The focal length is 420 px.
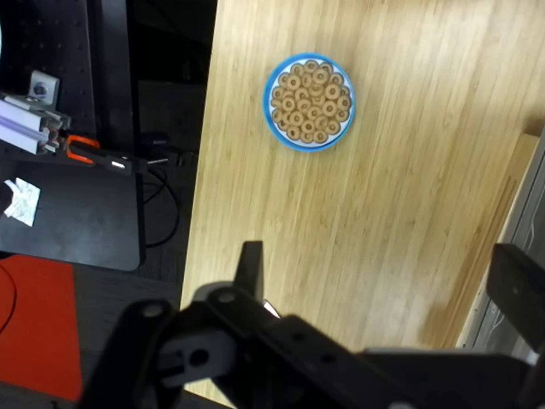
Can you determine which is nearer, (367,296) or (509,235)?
(509,235)

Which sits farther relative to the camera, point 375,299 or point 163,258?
point 163,258

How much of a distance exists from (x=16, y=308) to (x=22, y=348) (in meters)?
0.172

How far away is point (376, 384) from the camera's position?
0.242 feet

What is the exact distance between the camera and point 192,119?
4.288 feet

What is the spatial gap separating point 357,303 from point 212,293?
42.2 centimetres

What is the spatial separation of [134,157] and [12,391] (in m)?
1.774

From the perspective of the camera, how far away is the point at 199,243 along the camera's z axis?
562mm

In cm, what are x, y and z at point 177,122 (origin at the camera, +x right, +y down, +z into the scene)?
(-29.3, -25.6, 132.5)

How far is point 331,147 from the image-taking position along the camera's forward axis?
0.476 m

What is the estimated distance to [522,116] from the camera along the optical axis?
1.329ft

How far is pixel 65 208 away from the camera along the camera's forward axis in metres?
0.569

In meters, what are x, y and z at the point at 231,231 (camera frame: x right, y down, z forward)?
(-0.052, 0.035, 0.543)

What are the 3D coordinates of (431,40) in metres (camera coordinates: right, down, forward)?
(0.162, -0.168, 0.417)

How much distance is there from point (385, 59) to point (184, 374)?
404mm

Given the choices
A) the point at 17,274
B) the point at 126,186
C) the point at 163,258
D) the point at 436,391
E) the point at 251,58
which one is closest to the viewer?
the point at 436,391

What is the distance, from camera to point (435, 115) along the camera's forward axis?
1.415 ft

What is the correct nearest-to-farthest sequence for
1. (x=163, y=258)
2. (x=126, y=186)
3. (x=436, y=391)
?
(x=436, y=391) < (x=126, y=186) < (x=163, y=258)

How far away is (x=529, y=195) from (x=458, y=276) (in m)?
0.150

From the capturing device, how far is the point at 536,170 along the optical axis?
1.120 ft

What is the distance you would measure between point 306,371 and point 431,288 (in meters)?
0.438

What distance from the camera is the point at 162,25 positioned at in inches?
28.43

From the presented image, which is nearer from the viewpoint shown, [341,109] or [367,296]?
[341,109]
